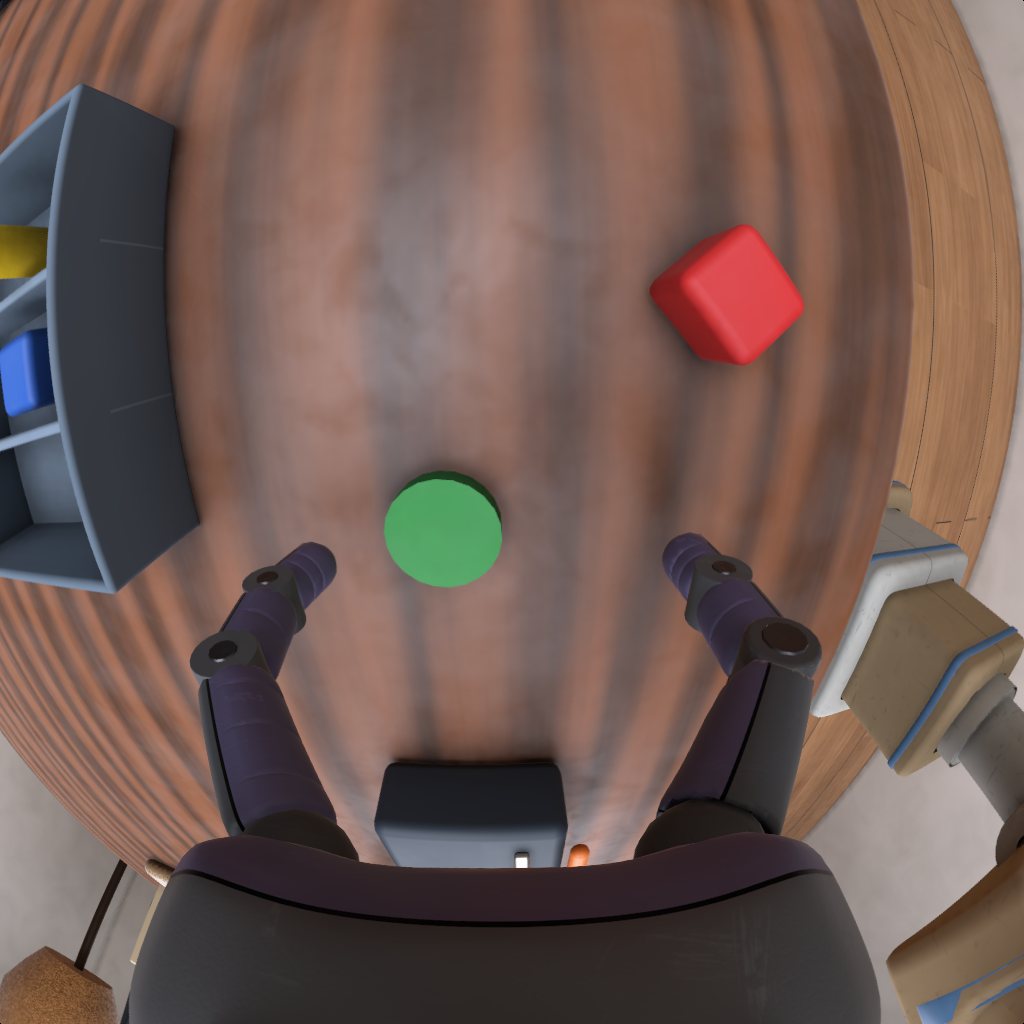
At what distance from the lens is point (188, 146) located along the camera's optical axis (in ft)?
0.312

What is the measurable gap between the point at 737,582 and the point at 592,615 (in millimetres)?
84

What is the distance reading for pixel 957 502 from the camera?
108.2 centimetres

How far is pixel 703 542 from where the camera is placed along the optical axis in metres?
0.127

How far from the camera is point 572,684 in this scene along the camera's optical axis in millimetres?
193

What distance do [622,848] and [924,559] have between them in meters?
0.506

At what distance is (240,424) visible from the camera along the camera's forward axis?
0.142m

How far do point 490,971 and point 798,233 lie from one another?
0.206 metres

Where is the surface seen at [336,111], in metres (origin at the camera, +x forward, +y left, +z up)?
(0.099, 0.062, 0.142)

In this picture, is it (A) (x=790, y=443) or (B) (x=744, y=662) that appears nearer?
(B) (x=744, y=662)

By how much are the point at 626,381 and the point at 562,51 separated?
0.131 metres

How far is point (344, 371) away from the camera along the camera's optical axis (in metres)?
0.138

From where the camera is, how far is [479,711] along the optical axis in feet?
0.653

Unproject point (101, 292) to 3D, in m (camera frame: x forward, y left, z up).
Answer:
(0.085, 0.136, 0.073)

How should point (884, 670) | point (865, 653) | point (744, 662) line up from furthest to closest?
point (865, 653), point (884, 670), point (744, 662)

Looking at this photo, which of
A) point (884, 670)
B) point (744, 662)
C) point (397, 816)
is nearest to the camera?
point (744, 662)

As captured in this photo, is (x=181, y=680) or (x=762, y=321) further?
(x=181, y=680)

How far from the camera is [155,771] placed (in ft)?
0.802

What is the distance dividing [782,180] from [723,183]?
0.095 ft

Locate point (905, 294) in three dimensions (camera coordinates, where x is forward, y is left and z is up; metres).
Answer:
(0.123, -0.180, 0.100)

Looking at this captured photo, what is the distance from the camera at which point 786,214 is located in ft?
0.379

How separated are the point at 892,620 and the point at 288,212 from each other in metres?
0.645

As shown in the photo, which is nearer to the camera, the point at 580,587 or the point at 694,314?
the point at 694,314
